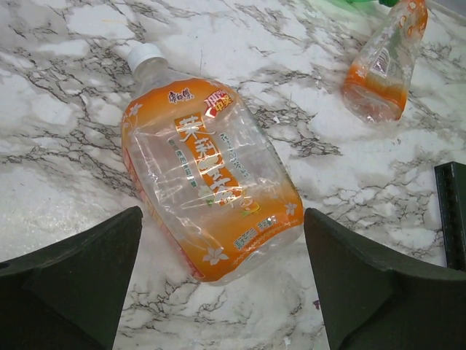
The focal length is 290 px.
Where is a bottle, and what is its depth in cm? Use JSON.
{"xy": [207, 173], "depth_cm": 20.6}
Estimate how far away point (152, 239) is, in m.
0.243
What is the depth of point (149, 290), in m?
0.232
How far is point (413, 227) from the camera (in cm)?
35.2
